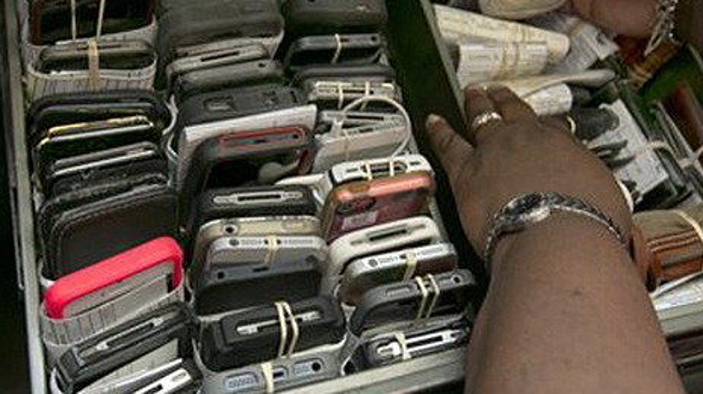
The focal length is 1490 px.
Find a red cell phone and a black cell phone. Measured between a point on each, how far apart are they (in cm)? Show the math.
Red cell phone: at (115, 278), depth ≈ 66.5 cm
Black cell phone: at (271, 332), depth ≈ 69.1 cm
Difference across the image ≈ 7.2 cm
Depth difference = 69.1 − 66.5 = 2.6 cm
Distance = √(difference across the image² + depth difference²) = √(7.2² + 2.6²) = 7.7 cm
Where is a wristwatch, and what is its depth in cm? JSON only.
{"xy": [540, 213], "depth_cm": 70.1}
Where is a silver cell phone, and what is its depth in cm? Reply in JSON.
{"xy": [259, 382], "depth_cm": 68.0}
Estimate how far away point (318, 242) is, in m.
0.724
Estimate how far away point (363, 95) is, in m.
0.784
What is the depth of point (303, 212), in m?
0.734
